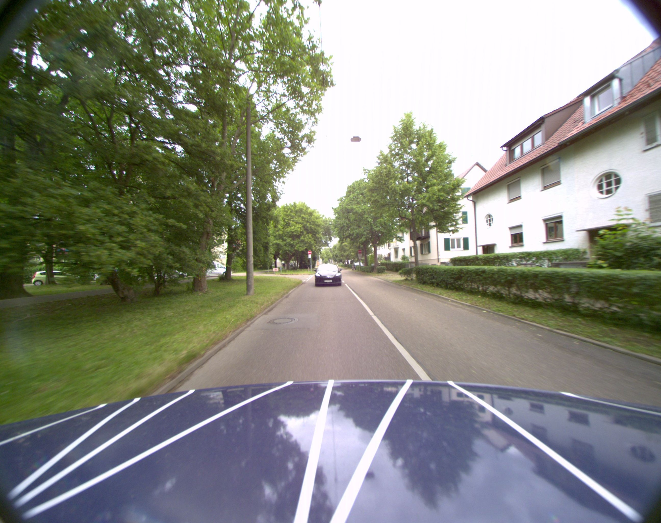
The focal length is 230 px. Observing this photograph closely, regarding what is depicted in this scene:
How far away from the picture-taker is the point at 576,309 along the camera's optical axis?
16.9 ft

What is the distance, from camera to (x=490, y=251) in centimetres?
1735

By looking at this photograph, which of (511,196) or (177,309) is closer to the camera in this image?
(177,309)

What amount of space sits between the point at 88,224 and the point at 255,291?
8661 mm

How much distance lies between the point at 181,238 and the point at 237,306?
461 centimetres

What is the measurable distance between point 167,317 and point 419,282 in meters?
11.9

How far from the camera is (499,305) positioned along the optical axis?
296 inches

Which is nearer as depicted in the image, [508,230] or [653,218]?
[653,218]

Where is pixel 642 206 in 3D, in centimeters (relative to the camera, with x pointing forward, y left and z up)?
(861, -1151, 211)

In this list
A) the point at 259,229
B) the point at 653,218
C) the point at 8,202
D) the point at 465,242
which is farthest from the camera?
the point at 465,242

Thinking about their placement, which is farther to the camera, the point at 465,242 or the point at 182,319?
the point at 465,242

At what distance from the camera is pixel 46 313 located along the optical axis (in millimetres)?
8746

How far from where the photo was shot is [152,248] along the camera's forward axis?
5.80 metres

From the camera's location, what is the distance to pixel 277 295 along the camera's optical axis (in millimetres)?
11326

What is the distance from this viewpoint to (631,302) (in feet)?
13.2

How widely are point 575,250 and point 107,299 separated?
75.3 ft

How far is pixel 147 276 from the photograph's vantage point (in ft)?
39.6

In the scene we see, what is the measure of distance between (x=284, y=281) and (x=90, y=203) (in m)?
14.1

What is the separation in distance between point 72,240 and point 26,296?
1272 centimetres

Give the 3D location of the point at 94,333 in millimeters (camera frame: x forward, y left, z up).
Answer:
(5755, 5890, -1721)

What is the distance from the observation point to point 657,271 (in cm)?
599

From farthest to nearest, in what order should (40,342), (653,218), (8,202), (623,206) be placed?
1. (623,206)
2. (653,218)
3. (40,342)
4. (8,202)

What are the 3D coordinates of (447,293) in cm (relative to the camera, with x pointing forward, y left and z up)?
(1063, -529, -133)
